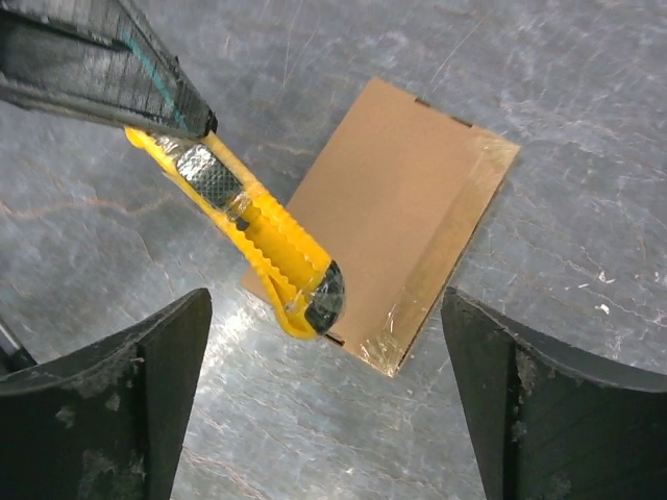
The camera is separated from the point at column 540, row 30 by 0.371 m.
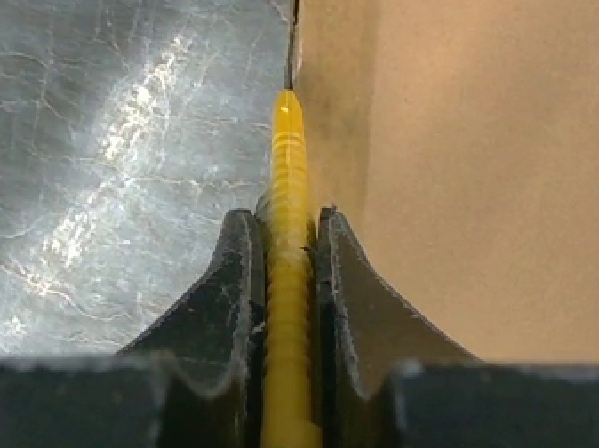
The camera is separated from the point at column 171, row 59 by 0.241 m.
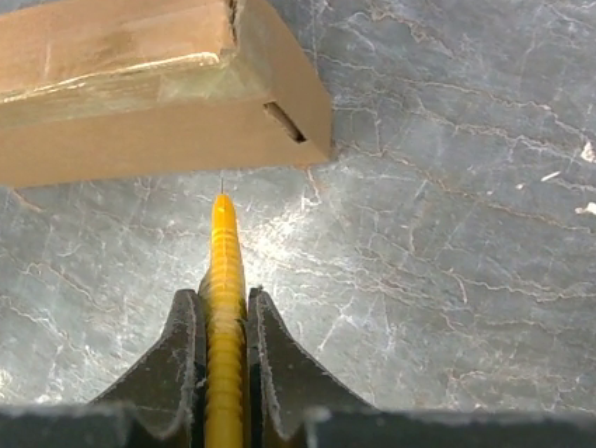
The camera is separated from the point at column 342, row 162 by 0.282 m.
